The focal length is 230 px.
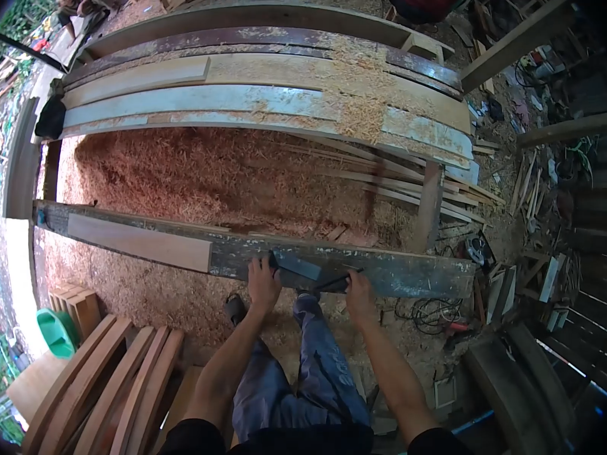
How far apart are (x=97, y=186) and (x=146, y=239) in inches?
33.53

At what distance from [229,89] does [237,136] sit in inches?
12.86

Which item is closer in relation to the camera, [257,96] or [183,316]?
[257,96]

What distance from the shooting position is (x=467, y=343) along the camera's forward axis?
1.247 metres

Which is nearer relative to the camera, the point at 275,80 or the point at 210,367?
the point at 210,367

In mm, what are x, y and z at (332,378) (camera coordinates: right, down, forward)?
(78, 380, 500)

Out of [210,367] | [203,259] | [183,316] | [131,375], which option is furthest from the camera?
[183,316]

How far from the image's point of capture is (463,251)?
1.189m

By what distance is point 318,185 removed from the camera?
1.014 m

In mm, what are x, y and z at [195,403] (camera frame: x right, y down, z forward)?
(-161, 269, 252)

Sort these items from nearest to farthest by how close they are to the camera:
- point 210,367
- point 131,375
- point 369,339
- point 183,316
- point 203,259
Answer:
point 210,367
point 369,339
point 203,259
point 131,375
point 183,316

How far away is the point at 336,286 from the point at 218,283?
2.687 ft

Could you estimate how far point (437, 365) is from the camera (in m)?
1.257

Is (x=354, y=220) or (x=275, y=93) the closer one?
(x=275, y=93)

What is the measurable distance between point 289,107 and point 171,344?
1.310m

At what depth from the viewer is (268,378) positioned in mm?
570

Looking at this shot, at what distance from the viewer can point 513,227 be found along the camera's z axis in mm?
1271

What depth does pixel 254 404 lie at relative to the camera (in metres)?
0.449

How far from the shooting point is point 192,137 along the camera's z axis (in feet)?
2.857

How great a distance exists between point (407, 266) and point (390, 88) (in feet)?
1.844

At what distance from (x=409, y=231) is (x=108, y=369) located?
1.867m

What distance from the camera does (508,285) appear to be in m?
1.065

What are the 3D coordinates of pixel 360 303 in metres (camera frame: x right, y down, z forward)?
(0.133, 0.177, 0.513)
